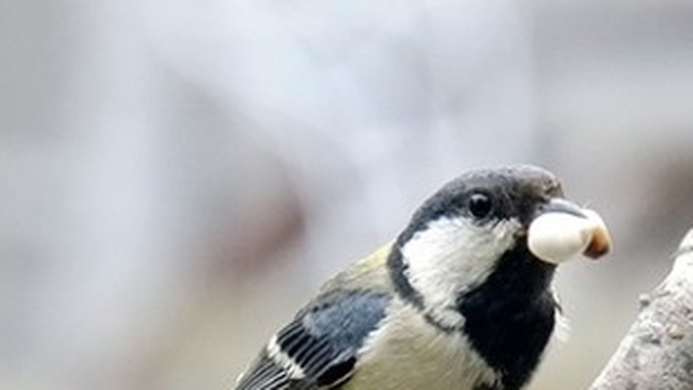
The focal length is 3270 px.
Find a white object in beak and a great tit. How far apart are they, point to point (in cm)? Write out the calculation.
White object in beak: at (569, 237), depth ≈ 59.1 cm
Great tit: at (397, 368), depth ≈ 68.4 cm
Difference in the image plane ≈ 3.8 cm
Depth difference = 68.4 - 59.1 = 9.3 cm
Total distance = √(difference in the image plane² + depth difference²) = √(3.8² + 9.3²) = 10.0 cm
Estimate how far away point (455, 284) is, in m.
0.676
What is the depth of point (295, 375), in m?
0.714
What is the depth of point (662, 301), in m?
0.536
